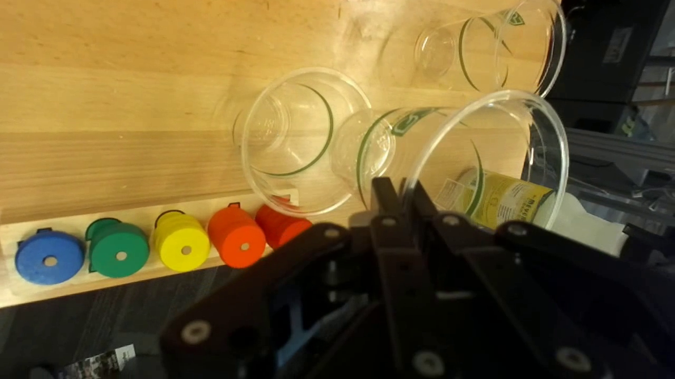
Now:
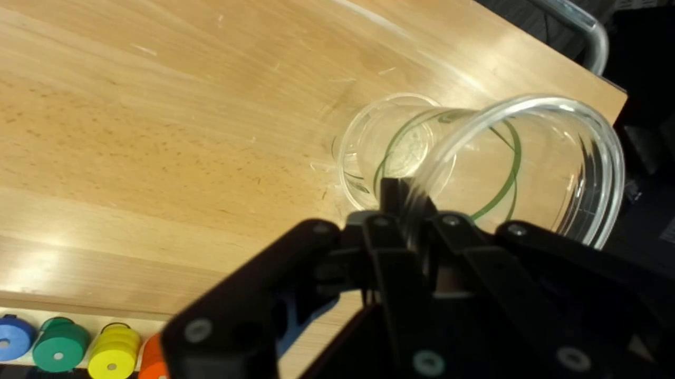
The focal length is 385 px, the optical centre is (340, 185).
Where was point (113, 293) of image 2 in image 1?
[150, 181]
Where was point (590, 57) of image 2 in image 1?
out of view
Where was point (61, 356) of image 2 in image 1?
[124, 255]
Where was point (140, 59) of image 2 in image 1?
out of view
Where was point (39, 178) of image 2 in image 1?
[7, 41]
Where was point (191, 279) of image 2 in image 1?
[229, 144]
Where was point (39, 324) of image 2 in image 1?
[82, 232]
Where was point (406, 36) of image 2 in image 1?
out of view
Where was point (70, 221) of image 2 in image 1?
[69, 97]
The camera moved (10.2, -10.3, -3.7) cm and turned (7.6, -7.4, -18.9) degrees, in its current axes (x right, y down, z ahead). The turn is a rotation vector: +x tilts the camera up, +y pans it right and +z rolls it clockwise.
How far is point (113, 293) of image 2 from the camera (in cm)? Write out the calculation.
Match in image 1: (150, 181)
Lens distortion: small
Corrected for the turn = (150, 181) rotated by (-7.6, 7.4, 18.9) degrees = (211, 180)
Shift in y = 180 − 293 = -113 px
Pixels from centre = 180 − 185 = -5 px
Depth = (focal length × move down − pixels from centre × move ahead) / shift = (385 × (-10.3) − (-5) × (-3.7)) / (-113) = (-3965.5 − 18.5) / (-113) = -3984 / (-113) = 35.3 cm
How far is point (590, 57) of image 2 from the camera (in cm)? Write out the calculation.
Match in image 1: out of view, so can't triangulate
Estimated depth ≈ 47.6 cm
